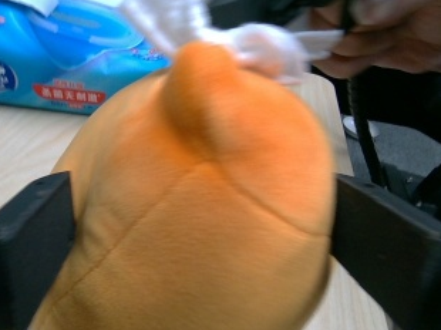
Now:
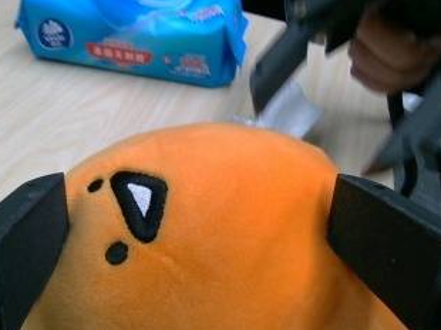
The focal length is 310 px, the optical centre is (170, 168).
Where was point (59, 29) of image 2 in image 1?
[1, 70]
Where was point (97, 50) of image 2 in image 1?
[45, 91]
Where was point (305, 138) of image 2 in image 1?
hidden
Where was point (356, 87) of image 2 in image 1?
hidden
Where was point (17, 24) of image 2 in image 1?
out of view
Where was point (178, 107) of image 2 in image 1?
hidden
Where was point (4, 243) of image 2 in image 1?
on the gripper
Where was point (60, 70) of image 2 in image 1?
[5, 114]
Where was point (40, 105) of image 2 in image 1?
out of view
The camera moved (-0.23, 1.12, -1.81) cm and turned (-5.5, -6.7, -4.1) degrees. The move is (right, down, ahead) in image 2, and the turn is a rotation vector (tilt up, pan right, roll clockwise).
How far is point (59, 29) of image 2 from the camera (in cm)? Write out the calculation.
In image 1: (1, 70)
Lens distortion: small
Without the rotation = (1, 70) rotated by (5.5, 6.7, 4.1) degrees = (48, 32)
Shift in x = 48 - 59 = -11 px
Pixels from centre = 48 - 170 = -122 px
Depth = (focal length * move right - pixels from centre * move ahead) / shift = (310 * (-0.23) - (-122) * (-1.81)) / (-11) = (-71.3 - 220.82) / (-11) = -292.12 / (-11) = 26.6 cm
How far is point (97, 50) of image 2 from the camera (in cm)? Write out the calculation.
In image 1: (45, 91)
Lens distortion: small
Without the rotation = (45, 91) rotated by (5.5, 6.7, 4.1) degrees = (89, 55)
Shift in x = 89 - 97 = -8 px, too small to triangulate
Depth ≈ 28.1 cm
